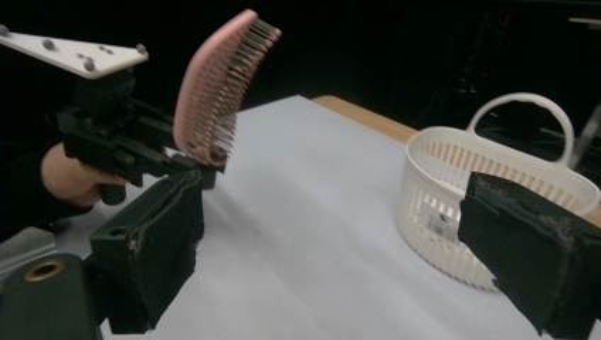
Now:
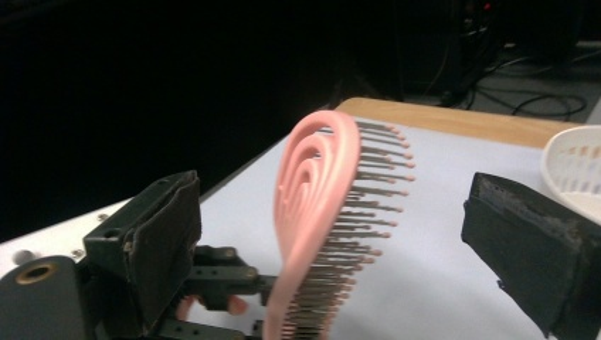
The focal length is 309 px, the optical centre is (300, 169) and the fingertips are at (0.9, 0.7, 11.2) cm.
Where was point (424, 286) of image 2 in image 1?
[314, 216]
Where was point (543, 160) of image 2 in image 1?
[408, 148]
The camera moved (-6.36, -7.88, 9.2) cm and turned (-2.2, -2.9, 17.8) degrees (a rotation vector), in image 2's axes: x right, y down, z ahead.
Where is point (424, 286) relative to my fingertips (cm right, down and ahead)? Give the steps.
In image 1: (314, 216)
Lens distortion: small
Corrected for the turn = (314, 216) rotated by (2.2, 2.9, -17.8) degrees = (341, 195)
Disparity in y = 195 - 286 = -91 px
Pixels from centre = 195 - 169 = 26 px
Depth = (focal length · move down - pixels from centre · move ahead) / disparity = (309 · (-7.88) - 26 · 9.2) / (-91) = (-2434.92 - 239.2) / (-91) = -2674.12 / (-91) = 29.4 cm
Right of the camera ≈ 11.9 cm
Down from the camera ≈ 11.2 cm
From the fingertips = (right, down, depth) - fingertips = (11.9, 11.2, 29.4) - (0.9, 0.7, 11.2) = (11.0, 10.5, 18.2) cm
If I closed now, would that point be between the fingertips? no
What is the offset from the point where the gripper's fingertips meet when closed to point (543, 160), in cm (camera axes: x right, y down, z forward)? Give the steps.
In image 1: (408, 148)
Lens distortion: small
Corrected for the turn = (408, 148) rotated by (2.2, 2.9, -17.8) degrees = (412, 100)
Disparity in x = 412 - 543 = -131 px
Pixels from centre = 412 - 300 = 112 px
Depth = (focal length · move right - pixels from centre · move ahead) / disparity = (309 · (-6.36) - 112 · 9.2) / (-131) = (-1965.24 - 1030.4) / (-131) = -2995.64 / (-131) = 22.9 cm
Right of the camera ≈ 18.2 cm
Down from the camera ≈ -0.7 cm
From the fingertips = (right, down, depth) - fingertips = (18.2, -0.7, 22.9) - (0.9, 0.7, 11.2) = (17.3, -1.4, 11.7) cm
If I closed now, would that point be between the fingertips? no
